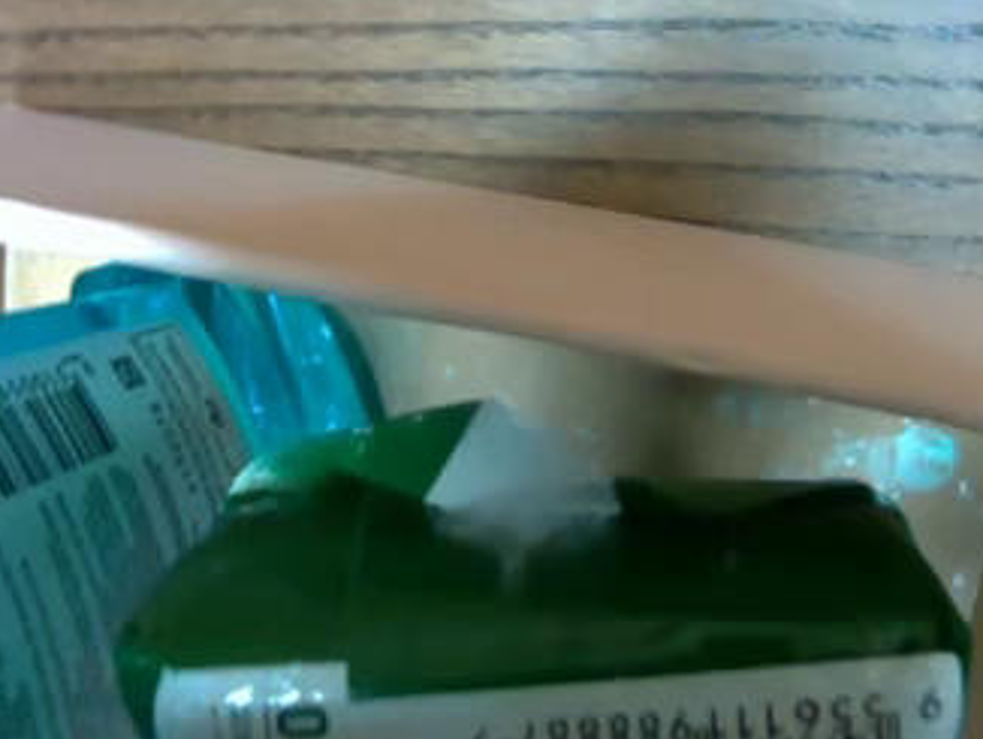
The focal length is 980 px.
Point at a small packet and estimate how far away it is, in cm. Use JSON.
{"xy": [544, 698], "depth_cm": 6.2}
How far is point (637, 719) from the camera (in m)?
0.063
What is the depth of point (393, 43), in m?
0.161
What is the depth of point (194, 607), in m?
0.067
